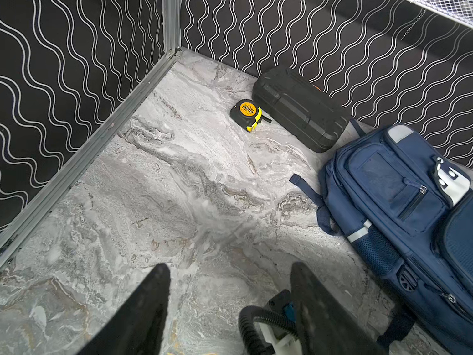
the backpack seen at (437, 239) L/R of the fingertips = right
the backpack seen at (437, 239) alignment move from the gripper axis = right by 35.4 cm; down by 19.0 cm
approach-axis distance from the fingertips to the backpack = 20.3 cm
